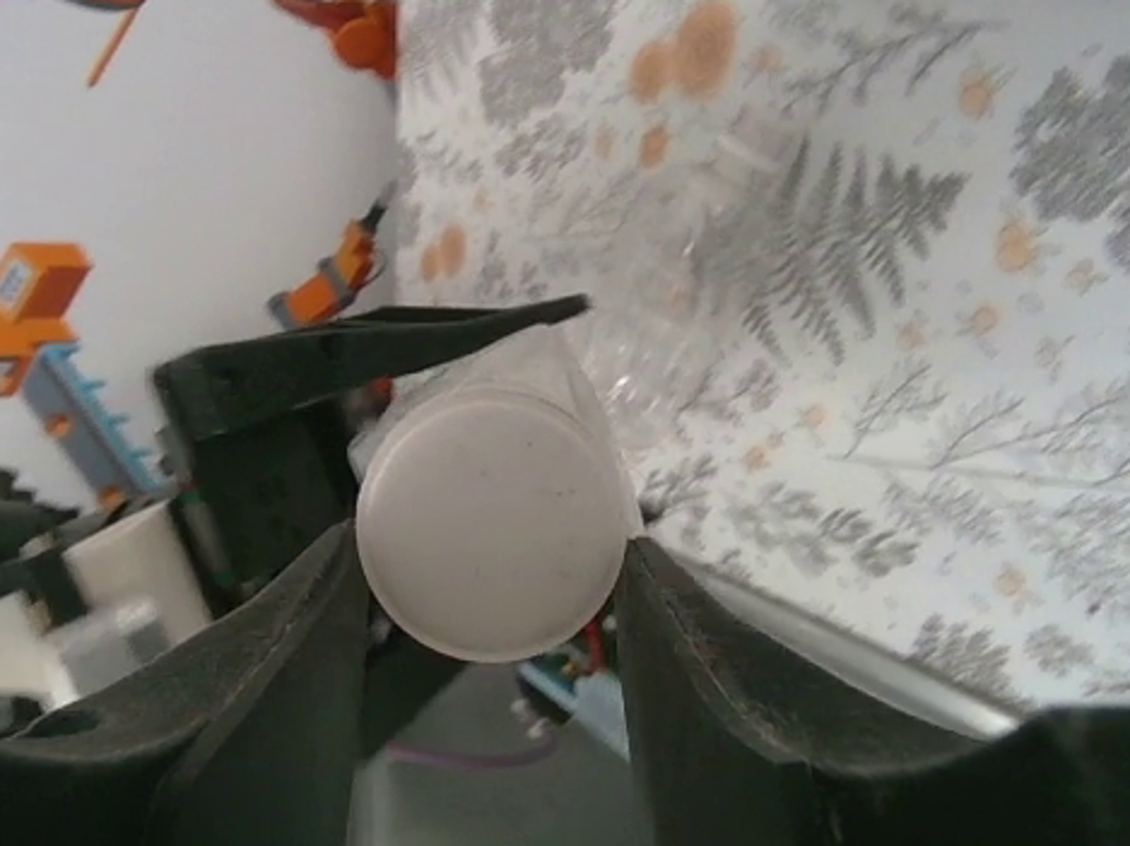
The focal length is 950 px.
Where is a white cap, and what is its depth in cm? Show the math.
Pixel: (492, 533)
Edges: (395, 429), (587, 621)
Apparent size = sqrt((587 - 395)^2 + (621 - 429)^2) = 272 px
Actual size ≈ 4.0 cm
Distance from the camera = focal length * actual size / apparent size = 950 * 4.0 / 272 = 14.0 cm
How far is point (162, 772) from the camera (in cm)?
6.3
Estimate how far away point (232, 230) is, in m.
0.785
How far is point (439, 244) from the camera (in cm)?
71.9
